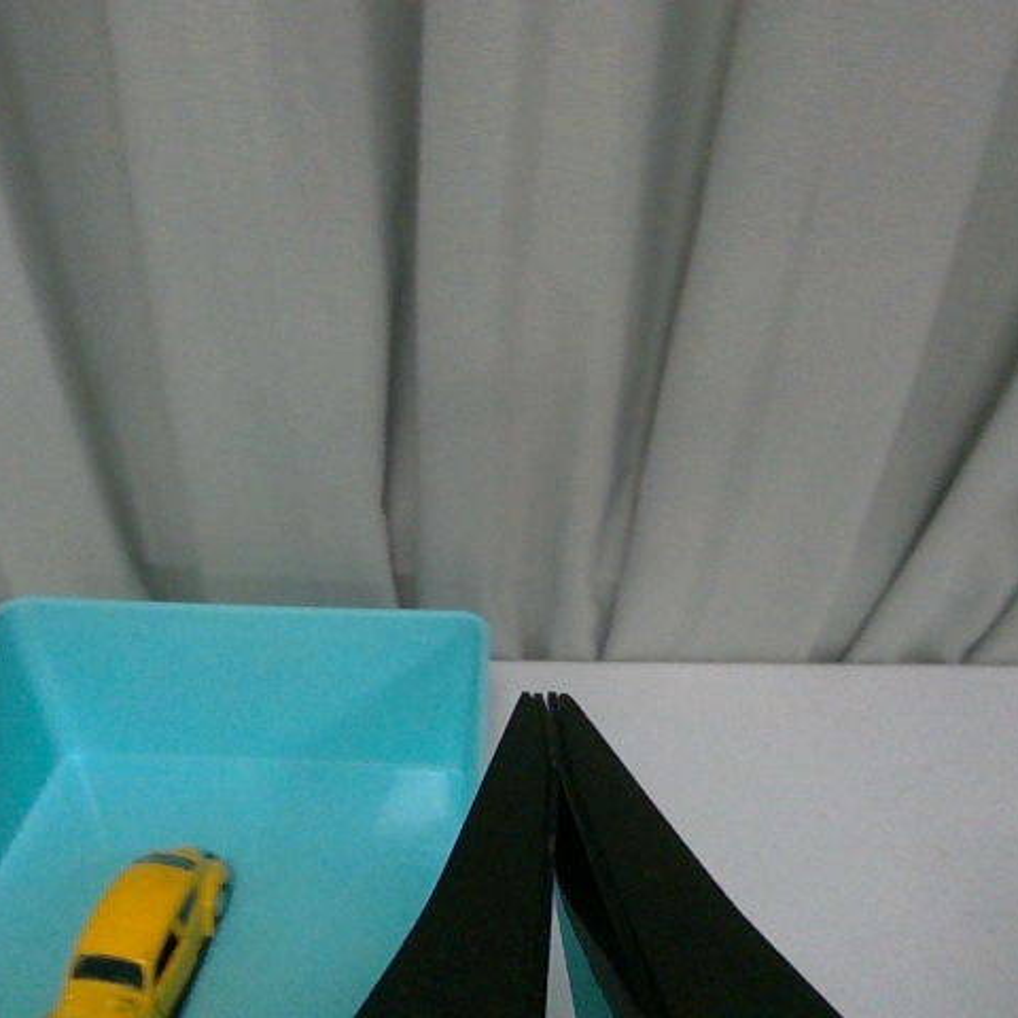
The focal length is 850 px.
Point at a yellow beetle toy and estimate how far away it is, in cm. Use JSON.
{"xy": [151, 936], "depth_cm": 33.5}
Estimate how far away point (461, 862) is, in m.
0.071
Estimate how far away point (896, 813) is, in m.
0.446
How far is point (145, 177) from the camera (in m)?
0.347
